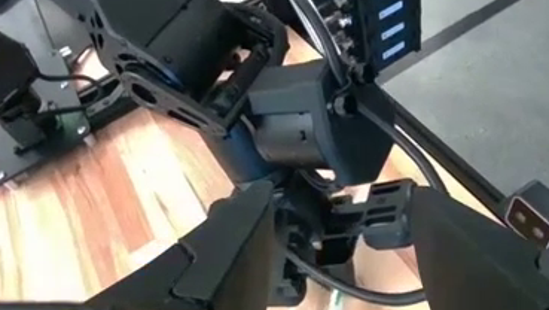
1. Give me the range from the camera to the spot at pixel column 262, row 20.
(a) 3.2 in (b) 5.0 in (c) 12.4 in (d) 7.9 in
c
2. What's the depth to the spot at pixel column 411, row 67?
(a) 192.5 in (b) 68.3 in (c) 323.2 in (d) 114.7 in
b
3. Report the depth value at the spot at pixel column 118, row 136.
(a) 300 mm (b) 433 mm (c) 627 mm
c
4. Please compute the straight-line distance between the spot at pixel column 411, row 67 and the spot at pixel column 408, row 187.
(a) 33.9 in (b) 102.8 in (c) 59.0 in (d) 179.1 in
c
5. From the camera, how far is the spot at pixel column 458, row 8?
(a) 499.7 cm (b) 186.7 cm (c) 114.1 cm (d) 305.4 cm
b
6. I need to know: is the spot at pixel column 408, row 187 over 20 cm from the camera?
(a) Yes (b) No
a
